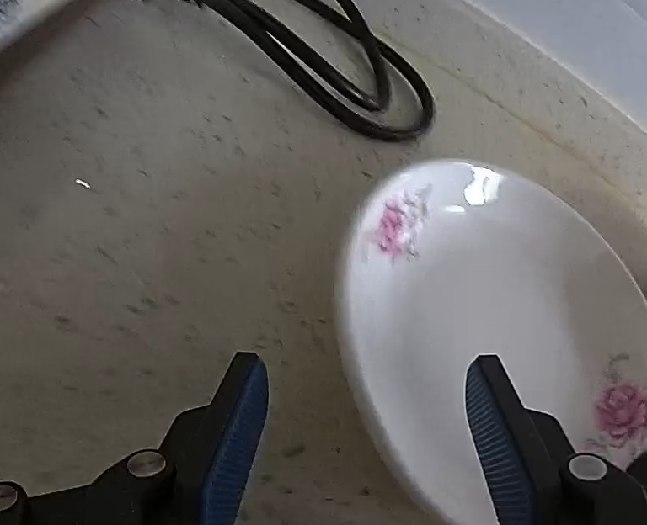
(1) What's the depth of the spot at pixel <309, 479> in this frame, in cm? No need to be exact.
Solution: 12 centimeters.
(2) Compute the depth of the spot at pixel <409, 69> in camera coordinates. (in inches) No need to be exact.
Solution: 9 inches.
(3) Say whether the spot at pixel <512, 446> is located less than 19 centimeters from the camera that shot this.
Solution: Yes.
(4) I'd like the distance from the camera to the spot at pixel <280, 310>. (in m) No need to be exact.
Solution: 0.15 meters.
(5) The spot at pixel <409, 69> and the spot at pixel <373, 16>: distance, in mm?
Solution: 40 millimeters.
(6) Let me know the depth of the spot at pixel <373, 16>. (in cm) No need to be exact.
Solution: 24 centimeters.
